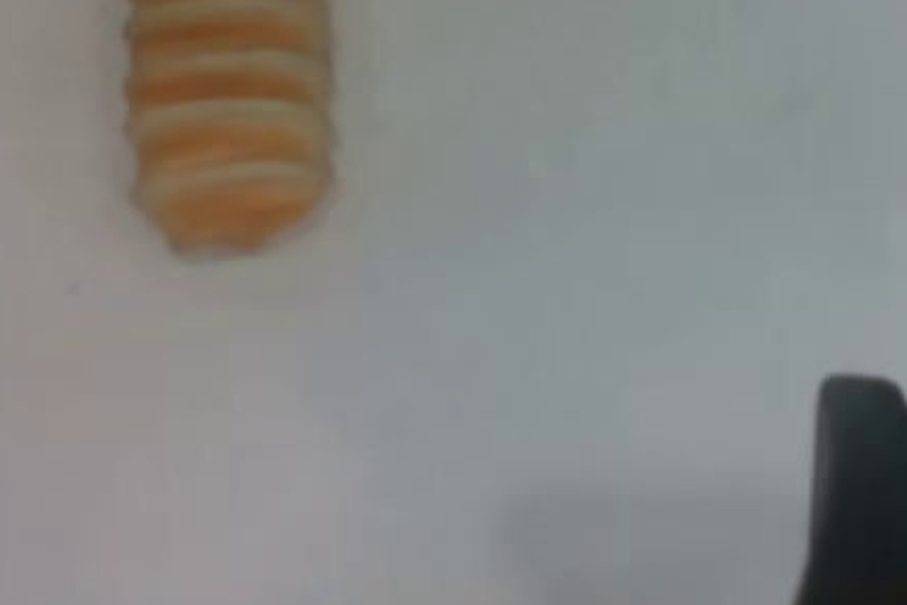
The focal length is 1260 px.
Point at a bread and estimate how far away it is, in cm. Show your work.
Pixel: (228, 132)
Edges: (129, 41), (326, 34)
Size in pixels = √((326 − 129)² + (41 − 34)²) = 197 px
Actual size ≈ 6.2 cm
Distance = focal length × actual size / size in pixels = 1260 × 6.2 / 197 = 39.7 cm
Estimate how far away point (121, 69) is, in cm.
43.8
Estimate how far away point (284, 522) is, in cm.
40.2
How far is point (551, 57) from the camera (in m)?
0.47
